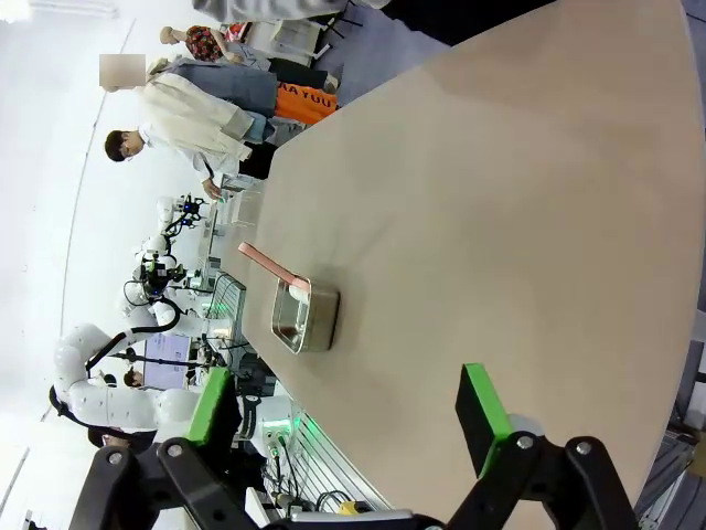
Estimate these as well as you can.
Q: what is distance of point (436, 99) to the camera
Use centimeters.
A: approx. 49.7 cm
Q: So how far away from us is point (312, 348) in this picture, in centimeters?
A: approx. 62.7 cm
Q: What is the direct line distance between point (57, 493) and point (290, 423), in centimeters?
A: approx. 379.1 cm
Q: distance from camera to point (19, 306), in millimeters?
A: approx. 4004 mm
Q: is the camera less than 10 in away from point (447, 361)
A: no
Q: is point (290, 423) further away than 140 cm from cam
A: no
